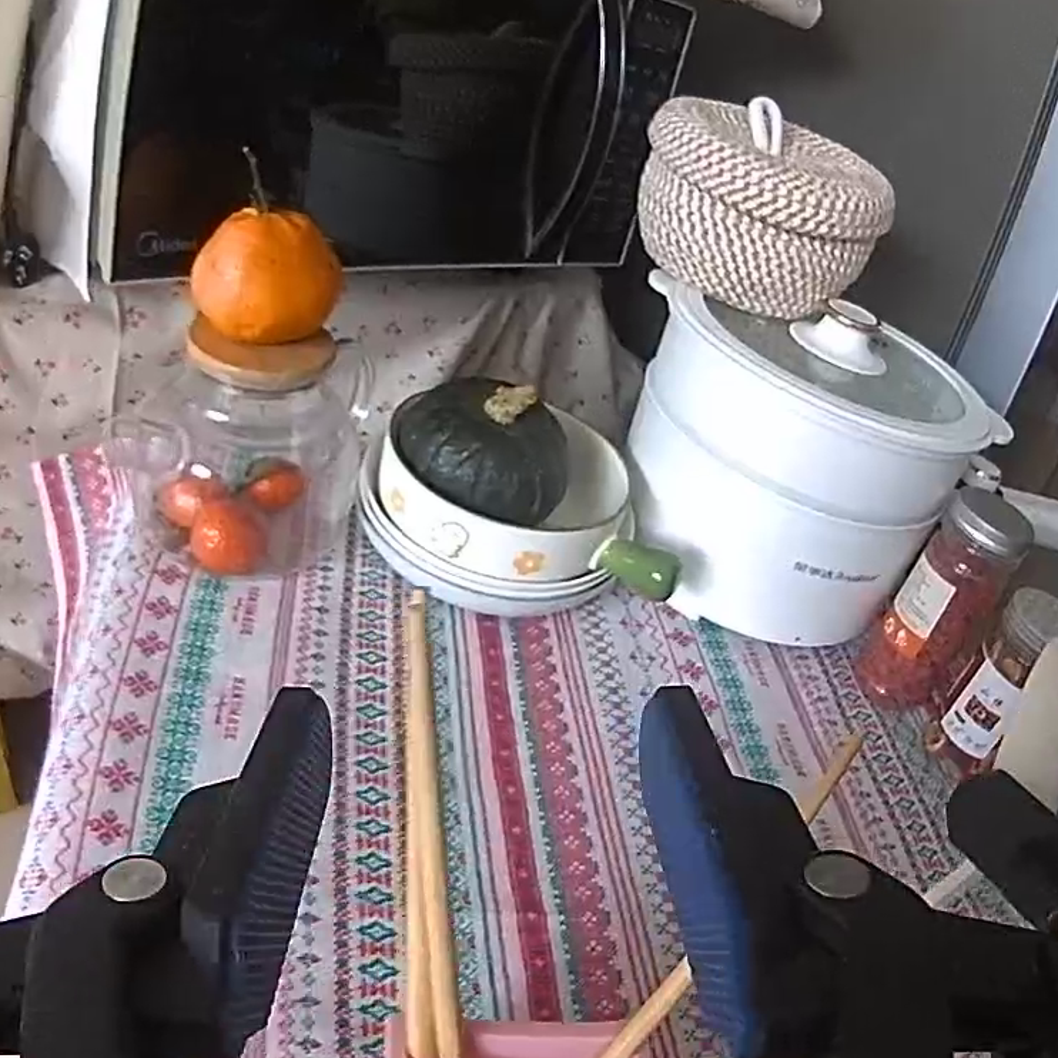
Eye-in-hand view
gripper opening for the green squash ... 10.8 centimeters
the microwave z distance from camera ... 55.2 centimeters
3D dist the microwave seen at x=417, y=74 to the green squash seen at x=481, y=442 ... 26.8 centimeters
